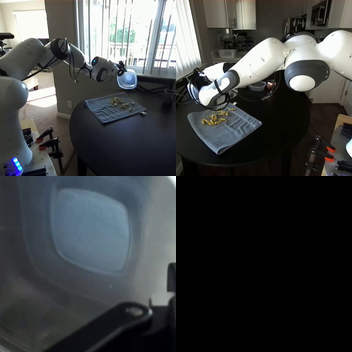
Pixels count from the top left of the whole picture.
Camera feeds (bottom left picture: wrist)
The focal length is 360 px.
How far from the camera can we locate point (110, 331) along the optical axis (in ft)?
0.36

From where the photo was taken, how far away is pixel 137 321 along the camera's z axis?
11.6cm

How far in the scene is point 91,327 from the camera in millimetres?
113

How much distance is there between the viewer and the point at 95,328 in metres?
0.11

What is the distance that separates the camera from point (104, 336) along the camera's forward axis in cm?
10.7

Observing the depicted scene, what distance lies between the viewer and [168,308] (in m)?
0.12

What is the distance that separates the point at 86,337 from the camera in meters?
0.11

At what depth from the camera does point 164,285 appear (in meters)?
0.21

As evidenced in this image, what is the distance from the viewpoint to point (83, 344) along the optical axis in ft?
0.34

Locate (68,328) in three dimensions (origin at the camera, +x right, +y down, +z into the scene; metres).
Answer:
(-0.013, 0.044, 0.249)
